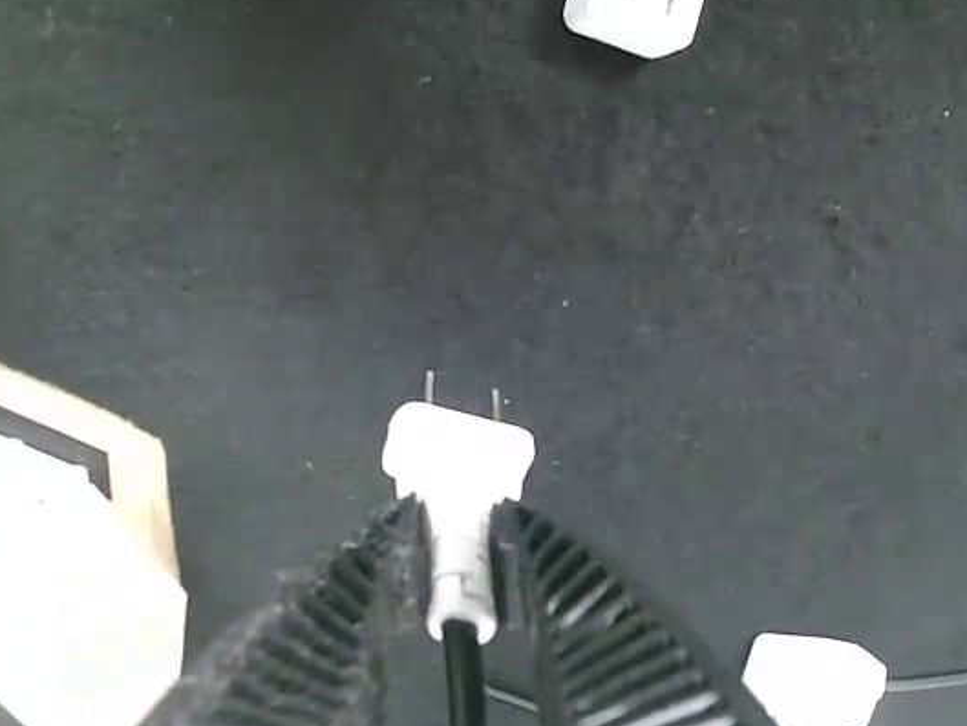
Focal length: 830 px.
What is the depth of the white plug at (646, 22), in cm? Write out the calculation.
Real size ≈ 3.5 cm
Opposite edges: (565, 22), (697, 22)
Size in pixels = 697 - 565 = 132 px
Distance from the camera = focal length · real size / size in pixels = 830 · 3.5 / 132 = 22.0 cm
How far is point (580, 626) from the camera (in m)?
0.101
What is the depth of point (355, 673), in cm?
9.3
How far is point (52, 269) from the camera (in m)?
0.194
